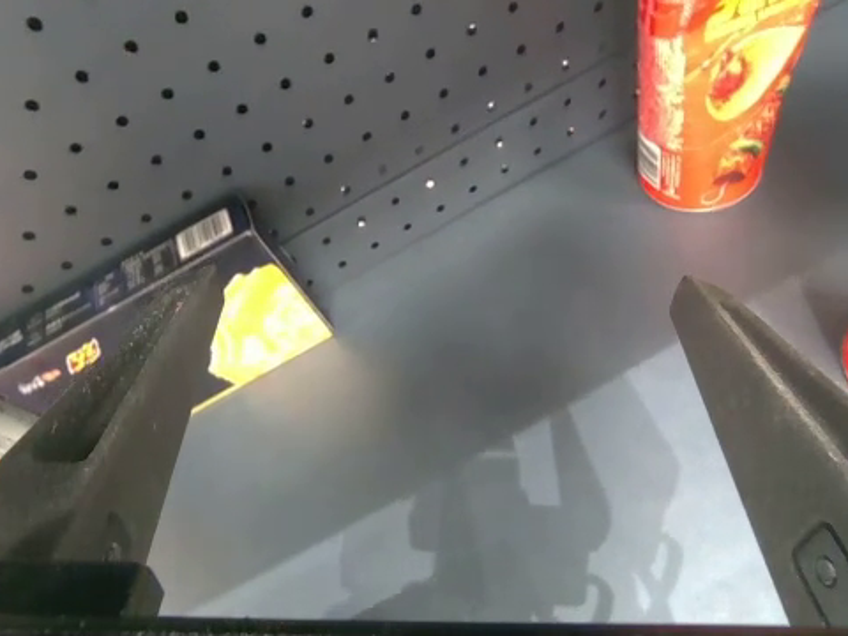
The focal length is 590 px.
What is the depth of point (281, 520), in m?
0.323
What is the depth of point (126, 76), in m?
0.260
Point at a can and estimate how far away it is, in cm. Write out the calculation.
Location: (721, 46)
Endpoints: (639, 104), (780, 106)
Size in pixels = sqrt((780 - 639)^2 + (106 - 104)^2) = 141 px
Real size: about 6.8 cm
Depth = focal length * real size / size in pixels = 590 * 6.8 / 141 = 28.5 cm
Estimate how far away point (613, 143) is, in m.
0.396
